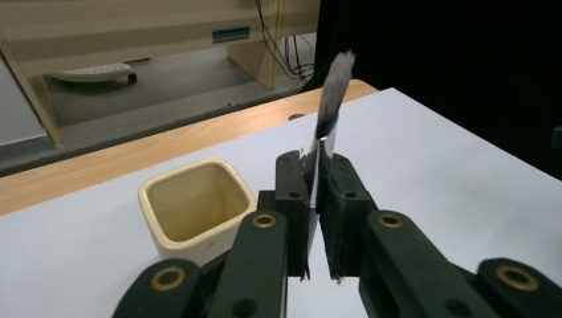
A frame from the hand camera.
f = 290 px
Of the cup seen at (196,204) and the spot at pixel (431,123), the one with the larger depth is the spot at pixel (431,123).
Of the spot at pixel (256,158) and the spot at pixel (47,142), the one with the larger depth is the spot at pixel (47,142).
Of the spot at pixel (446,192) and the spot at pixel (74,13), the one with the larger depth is the spot at pixel (74,13).
